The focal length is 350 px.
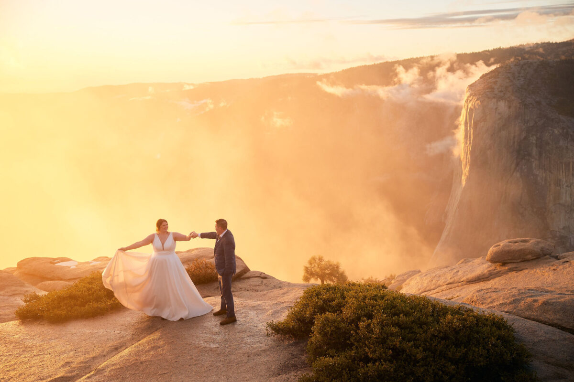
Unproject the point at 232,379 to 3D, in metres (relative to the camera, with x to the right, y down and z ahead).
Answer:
(-1.06, 3.65, 6.73)

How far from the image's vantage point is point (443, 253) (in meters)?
48.0

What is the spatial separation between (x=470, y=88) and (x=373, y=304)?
172 feet

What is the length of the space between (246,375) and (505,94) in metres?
52.5

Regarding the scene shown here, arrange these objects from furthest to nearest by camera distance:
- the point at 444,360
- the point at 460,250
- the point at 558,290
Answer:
the point at 460,250
the point at 558,290
the point at 444,360

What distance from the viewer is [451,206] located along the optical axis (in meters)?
55.2

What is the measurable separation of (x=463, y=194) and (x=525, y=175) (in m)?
7.49

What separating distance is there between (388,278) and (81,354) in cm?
3077

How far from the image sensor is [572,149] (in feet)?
140

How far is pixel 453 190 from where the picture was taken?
5669 centimetres

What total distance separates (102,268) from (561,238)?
48.2 m

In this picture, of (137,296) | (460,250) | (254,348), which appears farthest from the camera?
(460,250)

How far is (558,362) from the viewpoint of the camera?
6793 millimetres

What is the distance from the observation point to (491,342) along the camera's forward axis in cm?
666

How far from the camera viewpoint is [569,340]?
7391 mm

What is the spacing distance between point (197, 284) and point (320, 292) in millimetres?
8573

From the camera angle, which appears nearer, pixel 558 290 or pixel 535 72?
pixel 558 290

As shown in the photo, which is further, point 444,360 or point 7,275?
point 7,275

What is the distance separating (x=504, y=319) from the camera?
822 centimetres

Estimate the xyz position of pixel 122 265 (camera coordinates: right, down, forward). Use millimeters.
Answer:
(-4925, 2223, 10422)

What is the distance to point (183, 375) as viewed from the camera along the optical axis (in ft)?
22.9

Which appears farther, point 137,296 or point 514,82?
point 514,82

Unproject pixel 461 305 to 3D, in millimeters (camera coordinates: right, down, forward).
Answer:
(4367, 2862, 8711)
